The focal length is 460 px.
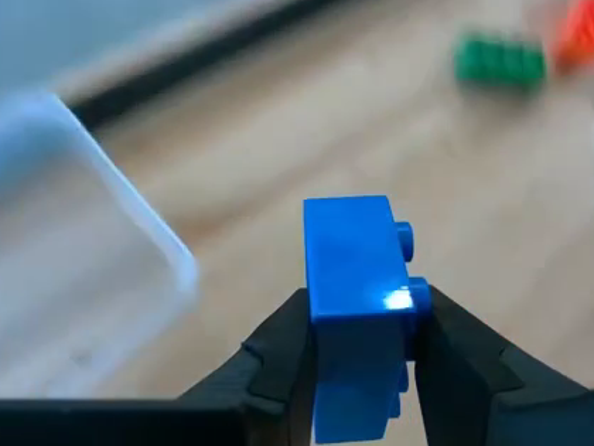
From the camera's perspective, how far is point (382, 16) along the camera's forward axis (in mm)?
349

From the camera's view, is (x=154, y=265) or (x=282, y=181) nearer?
(x=154, y=265)

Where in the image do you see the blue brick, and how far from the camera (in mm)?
(357,302), 86 mm

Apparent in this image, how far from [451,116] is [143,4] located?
0.293m

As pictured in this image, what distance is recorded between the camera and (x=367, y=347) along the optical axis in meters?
0.089

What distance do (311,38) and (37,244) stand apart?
0.226 meters

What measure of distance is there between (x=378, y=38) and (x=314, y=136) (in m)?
0.097

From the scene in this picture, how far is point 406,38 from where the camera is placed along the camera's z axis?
1.138ft

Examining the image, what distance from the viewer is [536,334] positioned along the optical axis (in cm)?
29.8

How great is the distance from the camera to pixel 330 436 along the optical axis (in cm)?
10.7

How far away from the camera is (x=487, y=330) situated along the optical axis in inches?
3.13

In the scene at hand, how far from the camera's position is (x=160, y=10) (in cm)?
41.6

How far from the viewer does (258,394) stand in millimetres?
60

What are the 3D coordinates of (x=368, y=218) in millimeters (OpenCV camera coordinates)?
(16, -1, 103)

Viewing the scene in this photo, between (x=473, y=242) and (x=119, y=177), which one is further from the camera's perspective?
(x=473, y=242)

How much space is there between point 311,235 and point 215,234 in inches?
7.69

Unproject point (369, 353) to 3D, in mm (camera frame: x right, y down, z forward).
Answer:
(14, 26, 90)
